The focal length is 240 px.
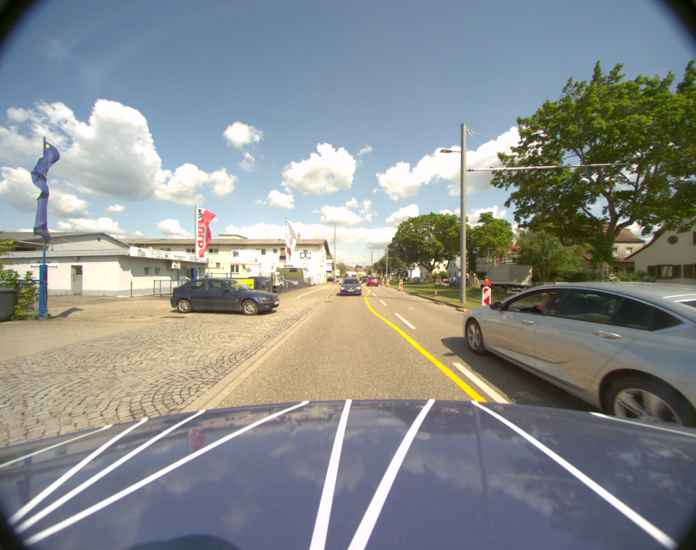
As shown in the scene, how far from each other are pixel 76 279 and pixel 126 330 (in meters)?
14.5

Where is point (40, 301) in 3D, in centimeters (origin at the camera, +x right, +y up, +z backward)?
(-1023, -77, -808)

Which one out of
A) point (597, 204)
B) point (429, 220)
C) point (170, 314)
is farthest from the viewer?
point (429, 220)

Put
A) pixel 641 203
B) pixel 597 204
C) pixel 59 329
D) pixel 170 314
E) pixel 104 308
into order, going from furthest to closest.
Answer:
pixel 597 204
pixel 641 203
pixel 104 308
pixel 170 314
pixel 59 329

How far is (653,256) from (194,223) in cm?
4030

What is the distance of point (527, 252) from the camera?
98.6 ft

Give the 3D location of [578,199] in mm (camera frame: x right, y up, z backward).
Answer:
(15424, 5288, -16443)

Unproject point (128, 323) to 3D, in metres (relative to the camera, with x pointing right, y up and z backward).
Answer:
(-7.61, -1.56, -8.42)

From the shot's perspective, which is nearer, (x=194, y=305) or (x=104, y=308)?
(x=194, y=305)

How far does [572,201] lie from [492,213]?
10.6m

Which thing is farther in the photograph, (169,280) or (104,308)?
(169,280)

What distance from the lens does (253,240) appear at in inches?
1860

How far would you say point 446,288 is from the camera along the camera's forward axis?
3428cm

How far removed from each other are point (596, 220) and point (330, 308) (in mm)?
18217

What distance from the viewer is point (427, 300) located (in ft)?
58.0

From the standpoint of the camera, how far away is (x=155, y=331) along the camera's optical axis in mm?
7112

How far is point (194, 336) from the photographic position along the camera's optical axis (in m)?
6.64

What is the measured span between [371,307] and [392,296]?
6948 millimetres

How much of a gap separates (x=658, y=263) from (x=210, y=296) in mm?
37545

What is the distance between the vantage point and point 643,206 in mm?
14950

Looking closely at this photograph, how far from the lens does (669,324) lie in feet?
6.48

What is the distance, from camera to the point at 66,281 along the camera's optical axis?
15.9 metres

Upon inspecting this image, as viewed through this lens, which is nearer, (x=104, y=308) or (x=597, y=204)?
(x=104, y=308)
